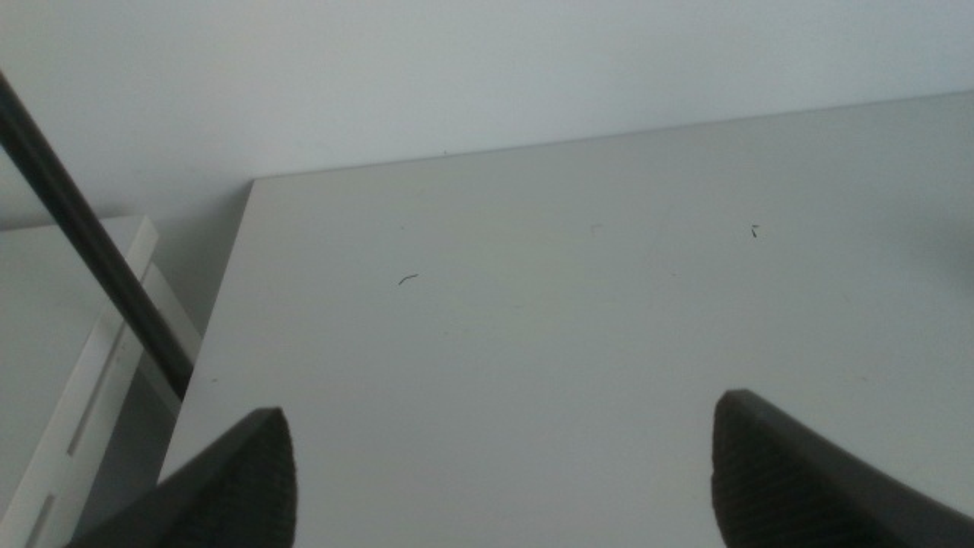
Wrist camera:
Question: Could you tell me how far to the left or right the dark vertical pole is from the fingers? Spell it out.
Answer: Twenty-three centimetres to the left

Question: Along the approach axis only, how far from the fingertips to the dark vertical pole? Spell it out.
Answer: Twenty-four centimetres

